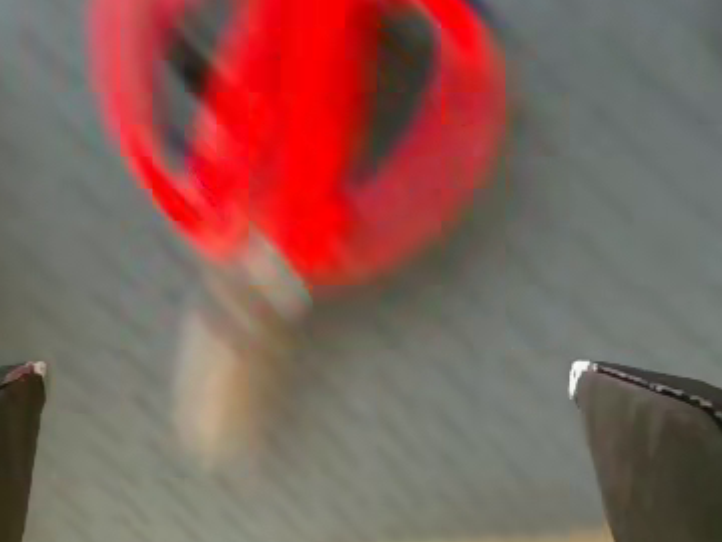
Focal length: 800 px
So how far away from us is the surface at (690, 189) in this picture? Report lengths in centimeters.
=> 26
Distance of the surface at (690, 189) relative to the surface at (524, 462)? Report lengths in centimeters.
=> 12
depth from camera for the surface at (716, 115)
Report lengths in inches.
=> 10
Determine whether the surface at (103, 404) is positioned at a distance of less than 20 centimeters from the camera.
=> nope
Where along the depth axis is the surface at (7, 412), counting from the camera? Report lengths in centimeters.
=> 8
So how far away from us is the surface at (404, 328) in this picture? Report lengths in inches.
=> 11
